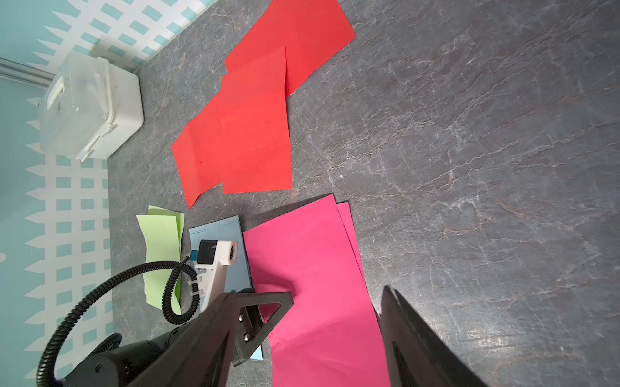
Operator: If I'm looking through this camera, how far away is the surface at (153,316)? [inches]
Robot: 20.6 in.
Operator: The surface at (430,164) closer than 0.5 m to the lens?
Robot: Yes.
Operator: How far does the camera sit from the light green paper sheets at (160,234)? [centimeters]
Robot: 49.9 cm.
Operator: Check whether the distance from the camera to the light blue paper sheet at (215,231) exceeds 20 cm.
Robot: Yes.
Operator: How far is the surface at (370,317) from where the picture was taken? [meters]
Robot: 0.267 m.
